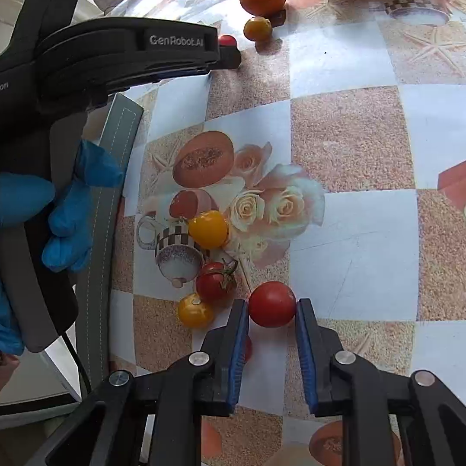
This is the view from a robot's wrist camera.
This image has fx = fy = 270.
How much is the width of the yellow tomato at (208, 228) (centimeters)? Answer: Just about 2.1 cm.
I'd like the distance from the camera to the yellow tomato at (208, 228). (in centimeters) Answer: Roughly 14.3 cm from the viewpoint.
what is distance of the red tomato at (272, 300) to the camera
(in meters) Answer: 0.117 m from the camera.
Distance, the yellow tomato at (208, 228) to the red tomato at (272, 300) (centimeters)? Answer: Estimated: 5.6 cm.
